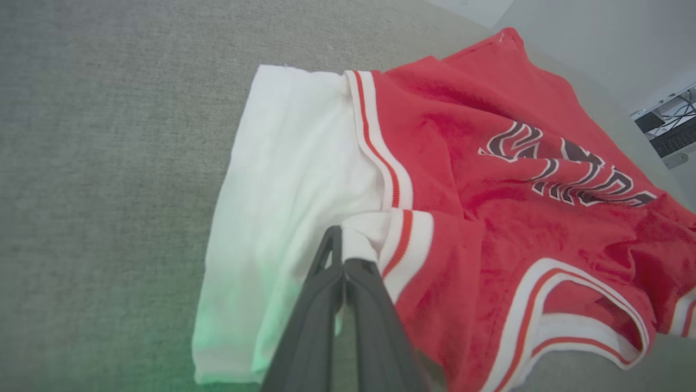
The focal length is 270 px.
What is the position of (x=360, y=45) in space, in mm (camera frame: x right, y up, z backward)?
(11, 102, -191)

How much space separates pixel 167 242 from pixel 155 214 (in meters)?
0.01

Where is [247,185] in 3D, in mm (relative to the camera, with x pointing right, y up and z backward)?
(-41, 1, -110)

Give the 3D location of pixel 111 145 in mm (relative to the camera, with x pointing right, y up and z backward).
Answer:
(-95, 17, -105)

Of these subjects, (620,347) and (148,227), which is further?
(620,347)

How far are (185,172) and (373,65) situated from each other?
138 millimetres

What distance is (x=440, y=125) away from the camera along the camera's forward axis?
161 millimetres

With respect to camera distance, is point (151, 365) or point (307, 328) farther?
point (151, 365)

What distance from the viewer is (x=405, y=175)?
0.13m

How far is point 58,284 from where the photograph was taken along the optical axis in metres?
0.08

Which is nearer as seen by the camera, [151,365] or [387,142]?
[151,365]

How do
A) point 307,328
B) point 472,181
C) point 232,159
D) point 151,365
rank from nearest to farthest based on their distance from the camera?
point 307,328
point 151,365
point 232,159
point 472,181

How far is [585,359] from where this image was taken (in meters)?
0.16

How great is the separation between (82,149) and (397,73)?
0.531 ft

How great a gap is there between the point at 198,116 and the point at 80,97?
47 millimetres

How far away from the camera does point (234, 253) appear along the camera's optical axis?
0.10 m

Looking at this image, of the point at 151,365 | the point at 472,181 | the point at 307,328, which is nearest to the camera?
the point at 307,328

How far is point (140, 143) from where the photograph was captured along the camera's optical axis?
109mm

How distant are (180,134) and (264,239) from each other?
0.06m

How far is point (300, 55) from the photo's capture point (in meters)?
0.16

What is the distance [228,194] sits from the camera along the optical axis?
0.11 meters

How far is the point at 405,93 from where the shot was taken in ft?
0.51

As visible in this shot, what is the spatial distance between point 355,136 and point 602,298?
19.3 cm
